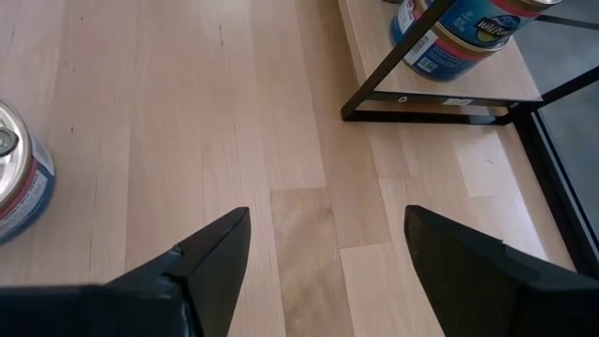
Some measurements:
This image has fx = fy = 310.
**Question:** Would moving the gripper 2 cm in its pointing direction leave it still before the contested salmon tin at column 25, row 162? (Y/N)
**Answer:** Y

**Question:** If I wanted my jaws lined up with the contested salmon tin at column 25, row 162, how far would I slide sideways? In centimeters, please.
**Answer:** left by 14.5

